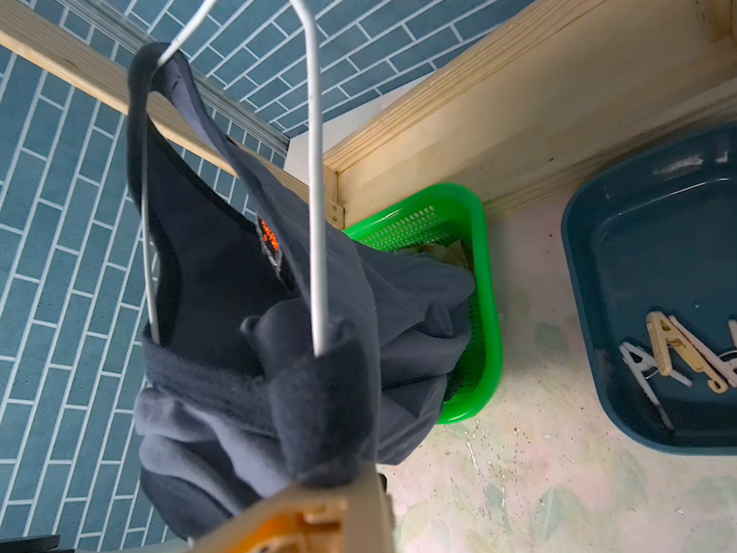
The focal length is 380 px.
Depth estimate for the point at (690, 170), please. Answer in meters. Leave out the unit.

0.395

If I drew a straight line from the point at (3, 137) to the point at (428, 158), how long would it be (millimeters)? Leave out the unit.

684

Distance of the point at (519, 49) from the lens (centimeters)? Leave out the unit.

58.3

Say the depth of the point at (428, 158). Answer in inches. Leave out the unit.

25.3

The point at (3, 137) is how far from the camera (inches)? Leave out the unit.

23.2

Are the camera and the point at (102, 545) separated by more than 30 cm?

Yes.

